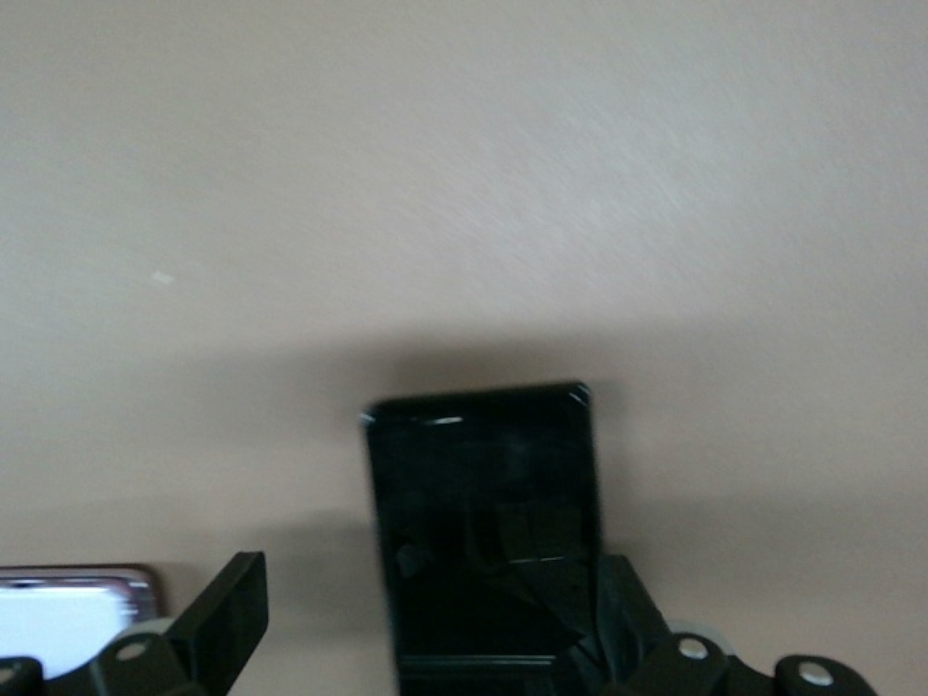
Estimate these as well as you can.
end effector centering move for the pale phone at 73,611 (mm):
left: 121 and down: 24
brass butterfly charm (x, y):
No brass butterfly charm visible.
